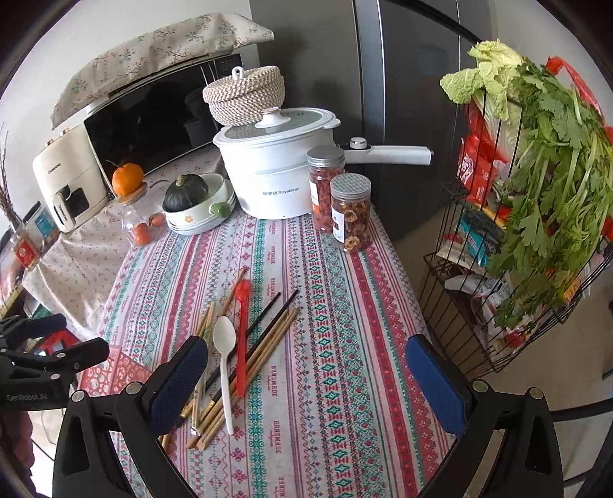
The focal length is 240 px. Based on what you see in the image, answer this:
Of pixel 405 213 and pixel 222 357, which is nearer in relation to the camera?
pixel 222 357

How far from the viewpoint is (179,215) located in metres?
0.406

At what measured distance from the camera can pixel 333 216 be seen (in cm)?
34.5

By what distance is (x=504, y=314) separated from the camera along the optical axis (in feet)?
0.697

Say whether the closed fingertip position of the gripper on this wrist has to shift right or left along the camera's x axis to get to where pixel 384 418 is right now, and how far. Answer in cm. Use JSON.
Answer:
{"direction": "right", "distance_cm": 8.3}

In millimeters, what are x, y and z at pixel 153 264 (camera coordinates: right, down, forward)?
(-328, -12, 422)

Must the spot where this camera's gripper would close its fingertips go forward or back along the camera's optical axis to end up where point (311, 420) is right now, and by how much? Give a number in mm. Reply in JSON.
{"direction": "forward", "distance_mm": 95}

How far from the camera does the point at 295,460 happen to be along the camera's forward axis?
7.63 inches

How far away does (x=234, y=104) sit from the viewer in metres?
0.343

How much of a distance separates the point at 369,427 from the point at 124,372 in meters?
0.286

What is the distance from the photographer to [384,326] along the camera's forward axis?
0.947 feet

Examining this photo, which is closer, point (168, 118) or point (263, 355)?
point (263, 355)

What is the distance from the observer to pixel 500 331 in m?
0.293

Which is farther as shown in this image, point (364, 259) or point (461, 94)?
point (364, 259)

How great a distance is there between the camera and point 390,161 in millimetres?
419

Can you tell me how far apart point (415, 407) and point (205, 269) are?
15.27 inches

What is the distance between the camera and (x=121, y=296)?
373 millimetres

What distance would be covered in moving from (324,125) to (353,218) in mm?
163

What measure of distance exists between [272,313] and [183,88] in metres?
0.584

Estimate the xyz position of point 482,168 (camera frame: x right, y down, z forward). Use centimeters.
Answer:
(24.7, -14.4, 24.4)

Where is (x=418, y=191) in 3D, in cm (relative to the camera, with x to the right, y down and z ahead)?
(36.6, -25.7, 69.0)

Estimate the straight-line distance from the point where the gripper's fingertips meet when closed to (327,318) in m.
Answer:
0.187

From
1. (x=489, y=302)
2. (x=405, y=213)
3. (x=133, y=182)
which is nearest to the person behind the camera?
(x=489, y=302)

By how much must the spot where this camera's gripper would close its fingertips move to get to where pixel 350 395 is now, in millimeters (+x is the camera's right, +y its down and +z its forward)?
(47, 107, 110)

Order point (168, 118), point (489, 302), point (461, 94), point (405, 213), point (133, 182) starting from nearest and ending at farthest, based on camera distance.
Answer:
point (461, 94) → point (489, 302) → point (133, 182) → point (168, 118) → point (405, 213)

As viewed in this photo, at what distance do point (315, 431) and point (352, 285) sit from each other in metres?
0.207

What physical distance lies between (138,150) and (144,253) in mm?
273
